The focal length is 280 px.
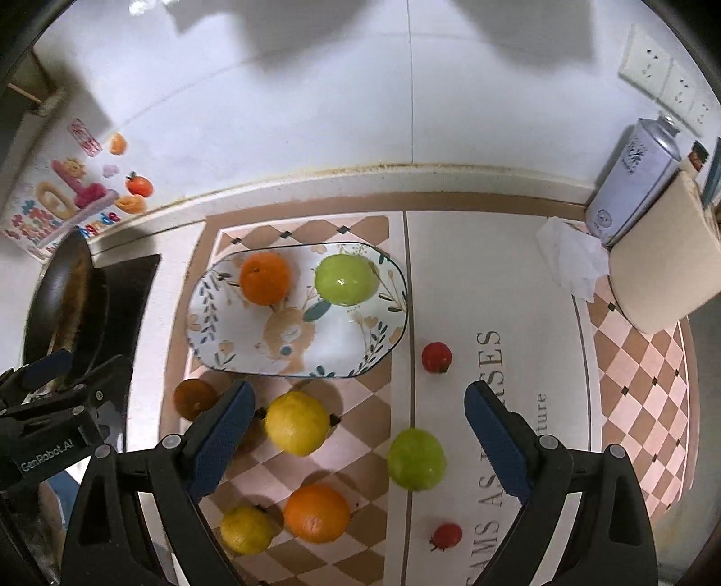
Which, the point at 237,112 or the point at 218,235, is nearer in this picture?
the point at 237,112

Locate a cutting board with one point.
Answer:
(663, 266)

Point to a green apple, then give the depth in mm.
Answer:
[345, 280], 273 mm

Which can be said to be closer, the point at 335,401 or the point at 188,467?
the point at 188,467

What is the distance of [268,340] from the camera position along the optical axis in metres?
0.309

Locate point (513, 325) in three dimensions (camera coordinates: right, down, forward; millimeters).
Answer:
(177, 22, 287)

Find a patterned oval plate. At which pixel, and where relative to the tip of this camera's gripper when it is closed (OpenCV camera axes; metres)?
(207, 325), offset (-0.196, -0.012, 0.193)

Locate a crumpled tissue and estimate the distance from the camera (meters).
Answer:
(572, 257), 0.293 meters

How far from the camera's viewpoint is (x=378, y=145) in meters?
0.312

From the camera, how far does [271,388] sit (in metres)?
0.295

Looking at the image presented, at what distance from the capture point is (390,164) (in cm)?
34.2

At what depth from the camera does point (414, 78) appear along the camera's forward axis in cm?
21.7

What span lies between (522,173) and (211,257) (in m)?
0.480

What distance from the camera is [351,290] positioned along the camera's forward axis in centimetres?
27.6

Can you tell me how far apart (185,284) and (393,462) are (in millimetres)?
371

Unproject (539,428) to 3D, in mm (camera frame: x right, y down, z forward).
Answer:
(198, 135, 237)

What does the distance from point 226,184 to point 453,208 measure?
0.340m

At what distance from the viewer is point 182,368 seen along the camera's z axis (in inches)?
12.47

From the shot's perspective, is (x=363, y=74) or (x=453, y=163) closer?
(x=363, y=74)

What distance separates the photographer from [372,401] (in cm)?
27.7

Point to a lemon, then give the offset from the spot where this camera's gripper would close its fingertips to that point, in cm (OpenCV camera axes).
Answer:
[297,423], offset (-5.5, 6.5, 9.5)

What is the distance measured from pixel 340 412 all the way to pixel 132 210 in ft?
1.706

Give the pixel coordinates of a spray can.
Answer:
[631, 180]
